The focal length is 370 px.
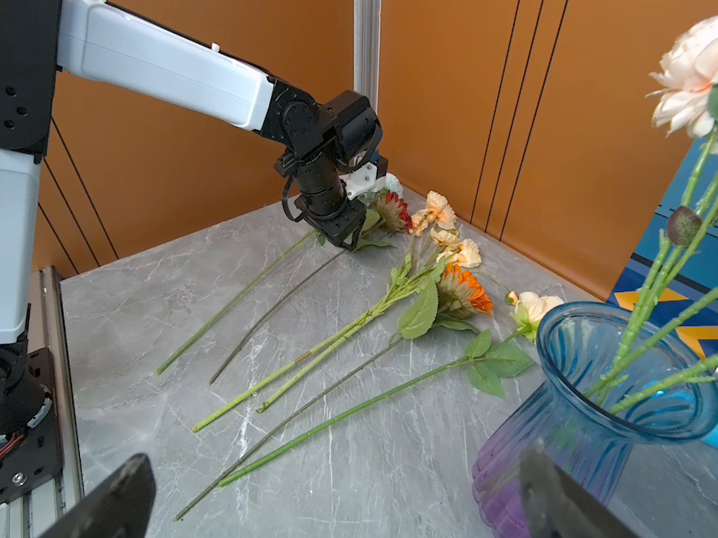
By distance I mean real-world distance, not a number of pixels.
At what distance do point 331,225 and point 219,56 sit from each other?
0.814 feet

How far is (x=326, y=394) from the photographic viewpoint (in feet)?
1.56

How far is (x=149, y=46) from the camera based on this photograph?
0.31 m

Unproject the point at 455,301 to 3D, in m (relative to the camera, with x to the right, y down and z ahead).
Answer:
(0.138, 0.044, 0.551)

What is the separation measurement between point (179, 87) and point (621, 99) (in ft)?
1.84

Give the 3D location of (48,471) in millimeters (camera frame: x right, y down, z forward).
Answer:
(-339, 206, 386)

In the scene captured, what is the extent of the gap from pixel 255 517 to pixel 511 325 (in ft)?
1.37

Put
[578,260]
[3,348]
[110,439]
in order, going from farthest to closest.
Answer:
[578,260] > [110,439] > [3,348]

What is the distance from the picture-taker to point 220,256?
2.243 feet

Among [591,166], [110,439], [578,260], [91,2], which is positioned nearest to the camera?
[91,2]

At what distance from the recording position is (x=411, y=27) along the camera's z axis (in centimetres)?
74.0

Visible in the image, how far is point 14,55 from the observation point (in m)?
0.26

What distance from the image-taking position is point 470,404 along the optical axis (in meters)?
0.47

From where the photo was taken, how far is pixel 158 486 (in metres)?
0.39

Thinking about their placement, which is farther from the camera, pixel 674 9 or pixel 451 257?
pixel 451 257

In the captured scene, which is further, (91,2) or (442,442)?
(442,442)

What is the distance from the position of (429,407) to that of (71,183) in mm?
669

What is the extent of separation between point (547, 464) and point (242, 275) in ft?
1.99

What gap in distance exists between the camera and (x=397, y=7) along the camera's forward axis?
2.444 feet

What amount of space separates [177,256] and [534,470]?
708 millimetres

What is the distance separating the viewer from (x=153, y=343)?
1.737 feet

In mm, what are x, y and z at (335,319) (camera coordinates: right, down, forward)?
(-39, 73, 570)

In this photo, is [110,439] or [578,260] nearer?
[110,439]
